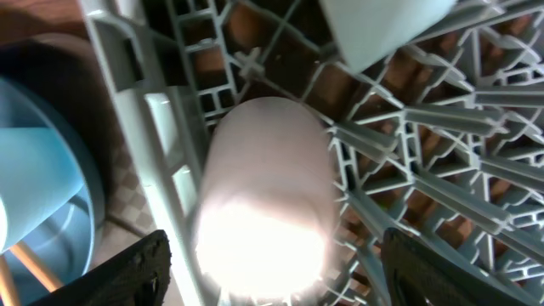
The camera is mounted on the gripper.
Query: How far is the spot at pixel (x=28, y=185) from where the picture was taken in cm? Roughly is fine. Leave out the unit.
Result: 15
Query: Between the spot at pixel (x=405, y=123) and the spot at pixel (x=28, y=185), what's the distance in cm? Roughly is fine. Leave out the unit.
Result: 25
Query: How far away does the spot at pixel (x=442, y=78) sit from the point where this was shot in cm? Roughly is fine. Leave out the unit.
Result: 19
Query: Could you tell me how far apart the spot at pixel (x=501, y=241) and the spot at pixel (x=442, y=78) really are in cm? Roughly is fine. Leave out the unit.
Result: 13
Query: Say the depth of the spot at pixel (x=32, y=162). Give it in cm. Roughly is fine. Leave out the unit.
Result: 16
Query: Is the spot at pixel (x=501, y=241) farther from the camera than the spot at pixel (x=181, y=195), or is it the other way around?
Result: spot at pixel (x=501, y=241)
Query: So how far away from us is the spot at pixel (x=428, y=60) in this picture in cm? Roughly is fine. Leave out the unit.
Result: 19
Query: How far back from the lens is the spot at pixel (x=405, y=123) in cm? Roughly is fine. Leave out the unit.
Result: 21
